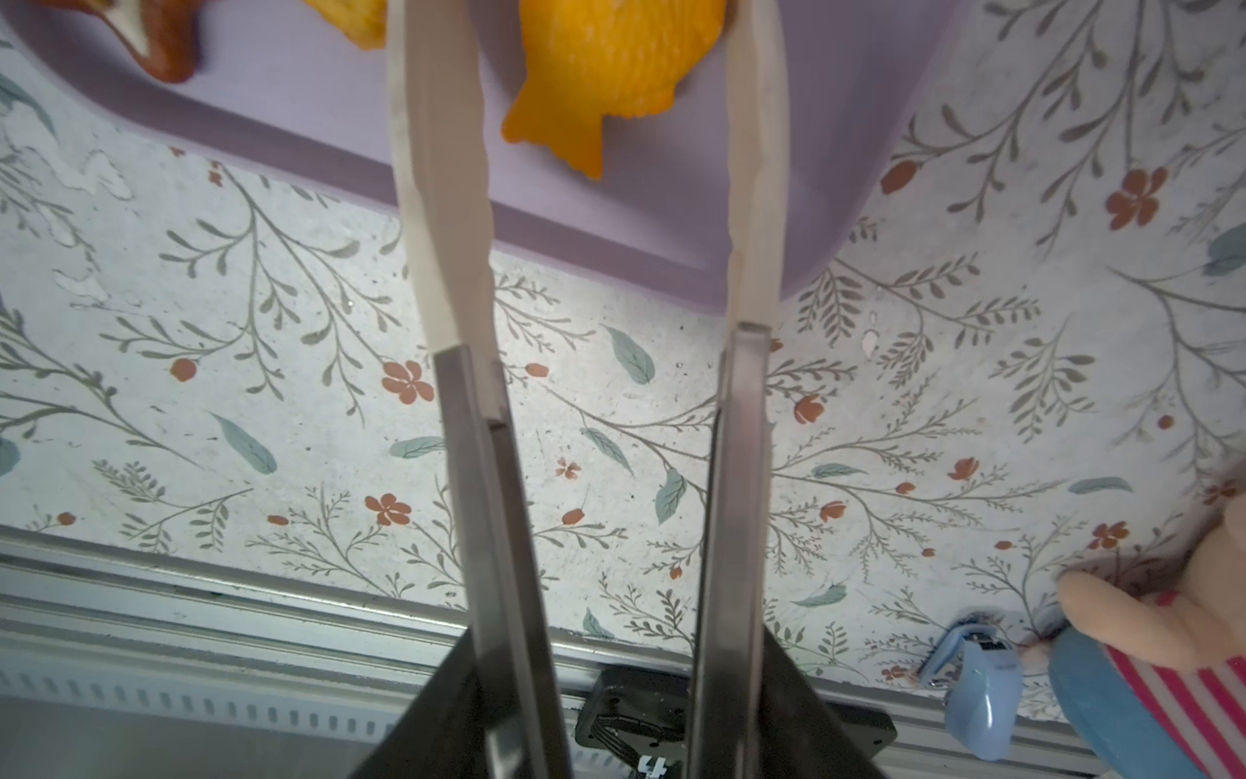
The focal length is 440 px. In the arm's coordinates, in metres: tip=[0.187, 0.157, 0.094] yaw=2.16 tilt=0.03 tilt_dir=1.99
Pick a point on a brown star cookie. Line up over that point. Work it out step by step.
Brown star cookie: pixel (153, 25)
Where the gripper would land: (615, 413)
Error right in the picture: about -0.107 m
Error up in the picture: about 0.111 m
Picture right, in the arm's axes = (cos(yaw), sin(yaw)) = (cos(2.16), sin(2.16)) = (-0.556, 0.831)
Picture up, in the arm's axes = (-sin(yaw), cos(yaw)) = (-0.831, -0.556)
Move = error right * picture right + error up * picture up = -0.107 * (-0.556, 0.831) + 0.111 * (-0.831, -0.556) = (-0.033, -0.151) m
Target = tip + move = (0.187, 0.157) + (-0.033, -0.151) = (0.154, 0.006) m
Length of the move = sqrt((-0.033)^2 + (-0.151)^2) = 0.155 m
Already lined up (within 0.02 m)? 0.155 >= 0.02, so no
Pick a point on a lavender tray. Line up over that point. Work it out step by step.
Lavender tray: pixel (279, 106)
Where the gripper would land: (615, 413)
Error right in the picture: about -0.091 m
Error up in the picture: about 0.097 m
Picture right, in the arm's axes = (cos(yaw), sin(yaw)) = (cos(2.16), sin(2.16)) = (-0.556, 0.831)
Picture up, in the arm's axes = (-sin(yaw), cos(yaw)) = (-0.831, -0.556)
Move = error right * picture right + error up * picture up = -0.091 * (-0.556, 0.831) + 0.097 * (-0.831, -0.556) = (-0.030, -0.130) m
Target = tip + move = (0.187, 0.157) + (-0.030, -0.130) = (0.157, 0.027) m
Length of the move = sqrt((-0.030)^2 + (-0.130)^2) = 0.133 m
Already lined up (within 0.02 m)? 0.133 >= 0.02, so no
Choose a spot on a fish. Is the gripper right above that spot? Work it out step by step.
Fish: pixel (612, 55)
Where the gripper would land: (615, 413)
Error right in the picture: about 0.000 m
Error up in the picture: about 0.106 m
Picture right, in the arm's axes = (cos(yaw), sin(yaw)) = (cos(2.16), sin(2.16)) = (-0.556, 0.831)
Picture up, in the arm's axes = (-sin(yaw), cos(yaw)) = (-0.831, -0.556)
Move = error right * picture right + error up * picture up = 0.000 * (-0.556, 0.831) + 0.106 * (-0.831, -0.556) = (-0.088, -0.059) m
Target = tip + move = (0.187, 0.157) + (-0.088, -0.059) = (0.099, 0.098) m
Length of the move = sqrt((-0.088)^2 + (-0.059)^2) = 0.106 m
Lined up (within 0.02 m)? 0.106 >= 0.02, so no
